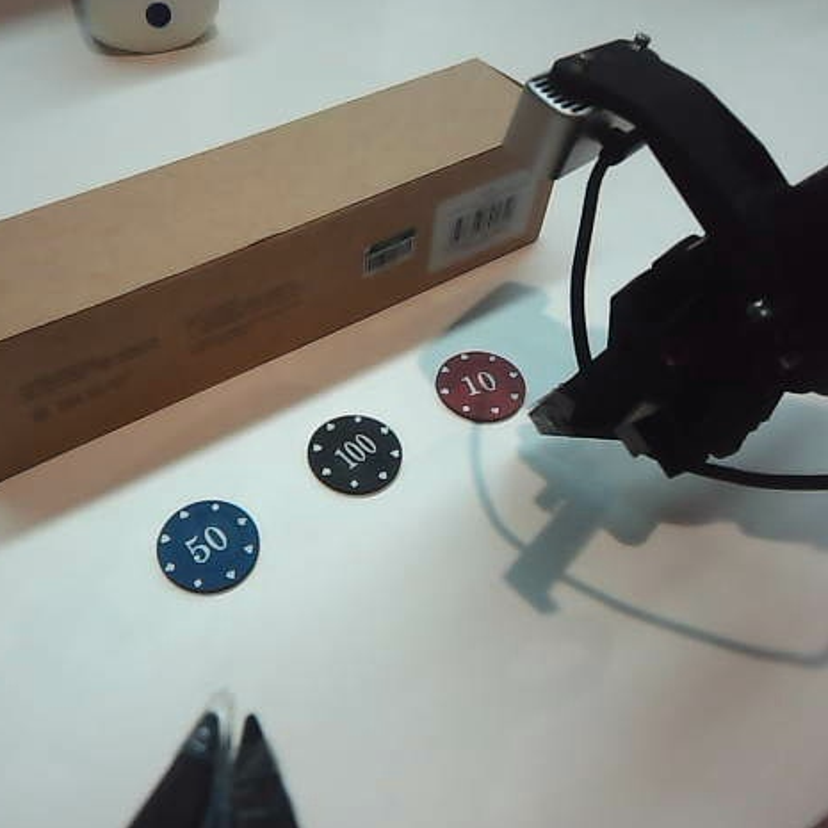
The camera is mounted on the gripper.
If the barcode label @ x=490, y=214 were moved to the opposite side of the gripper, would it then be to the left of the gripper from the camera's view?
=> yes
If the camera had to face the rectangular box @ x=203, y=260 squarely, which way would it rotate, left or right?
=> left
